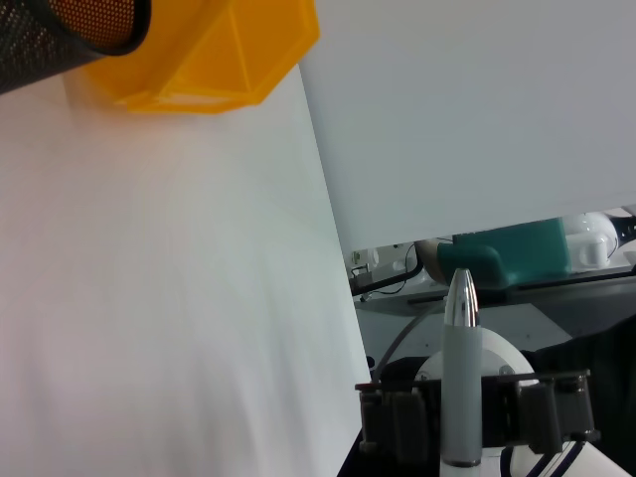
- Find the depth of pixel (x=262, y=171).
(A) 108 cm
(B) 59 cm
- B
- Looking at this photo, what's the depth of pixel (x=268, y=39)?
(A) 97 cm
(B) 44 cm
(C) 211 cm
- B
- what is distance between pixel (x=536, y=313) and pixel (x=598, y=208)
(A) 31 cm
(B) 64 cm
(C) 135 cm
- C
- In this image, is pixel (x=454, y=22) over 51 cm away from the camera?
(A) Yes
(B) No
- A
- What's the distance from my viewpoint to pixel (x=536, y=313)?
(A) 390 cm
(B) 775 cm
(C) 196 cm
(D) 1540 cm
- C
- Depth reading at pixel (x=211, y=26)?
(A) 16 cm
(B) 32 cm
- B
- I need to know: is pixel (x=246, y=214) nearer the camera than pixel (x=598, y=208) is?
(A) No
(B) Yes
- B
- Roughly how far is pixel (x=268, y=39) from pixel (x=211, y=26) in the actual scene?
(A) 13 cm
(B) 26 cm
(C) 52 cm
- A
